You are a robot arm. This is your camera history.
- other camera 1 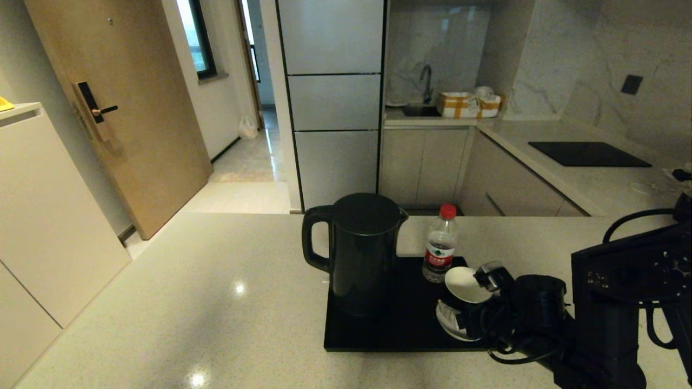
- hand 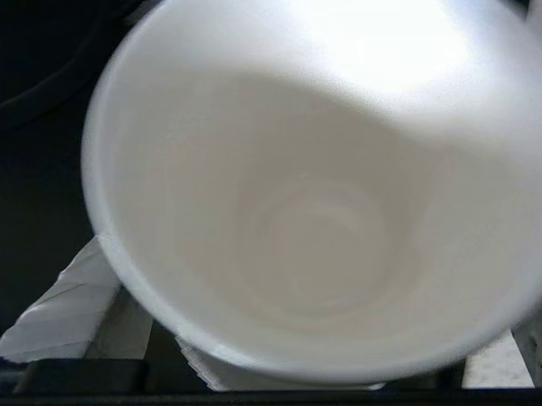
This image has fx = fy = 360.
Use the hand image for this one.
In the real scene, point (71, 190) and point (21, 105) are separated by 50 millimeters, point to point.
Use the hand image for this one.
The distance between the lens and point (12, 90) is 173 millimeters.
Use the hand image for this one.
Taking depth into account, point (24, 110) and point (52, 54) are 29 millimeters apart.
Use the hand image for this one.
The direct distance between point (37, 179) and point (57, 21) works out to 79 millimeters.
